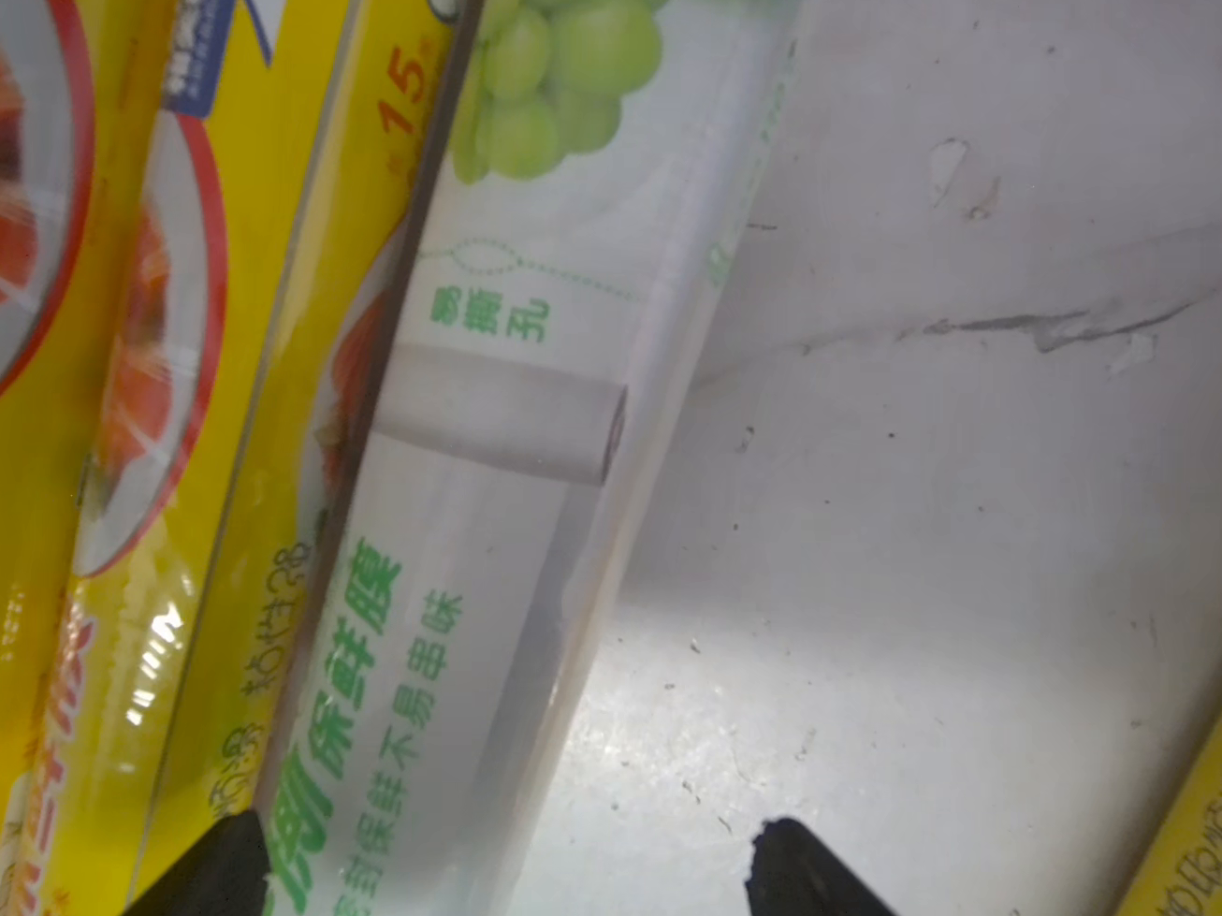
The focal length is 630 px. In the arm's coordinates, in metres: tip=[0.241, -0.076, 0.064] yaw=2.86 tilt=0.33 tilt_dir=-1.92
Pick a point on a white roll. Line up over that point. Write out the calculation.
White roll: at (487, 526)
Where the gripper would land: (519, 839)
Gap right in the image ≈ -0.004 m
Gap up in the image ≈ 0.047 m
Image right, in the arm's axes = (cos(yaw), sin(yaw)) = (cos(2.86), sin(2.86)) = (-0.961, 0.278)
Image up, in the arm's axes = (-sin(yaw), cos(yaw)) = (-0.278, -0.961)
Move = gap right · image right + gap up · image up = -0.004 · (-0.961, 0.278) + 0.047 · (-0.278, -0.961) = (-0.009, -0.046) m
New position = tip + move = (0.241, -0.076) + (-0.009, -0.046) = (0.232, -0.122) m
Length of the move = √((-0.009)² + (-0.046)²) = 0.047 m
Lined up already (within 0.02 m)? 0.047 ≥ 0.02, so no
